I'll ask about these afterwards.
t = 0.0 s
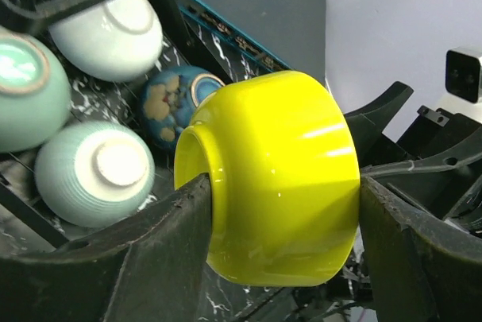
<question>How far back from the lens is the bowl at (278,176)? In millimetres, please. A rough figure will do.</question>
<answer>129 millimeters</answer>
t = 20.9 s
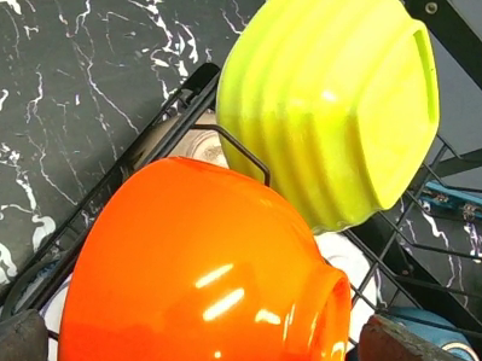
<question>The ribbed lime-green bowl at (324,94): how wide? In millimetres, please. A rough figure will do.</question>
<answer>92 millimeters</answer>
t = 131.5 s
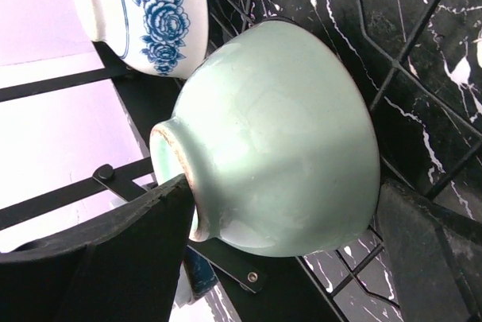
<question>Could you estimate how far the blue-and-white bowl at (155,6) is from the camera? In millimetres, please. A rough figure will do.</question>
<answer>196 millimeters</answer>
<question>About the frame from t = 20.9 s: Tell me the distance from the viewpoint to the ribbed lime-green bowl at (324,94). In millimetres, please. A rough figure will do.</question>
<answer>177 millimeters</answer>
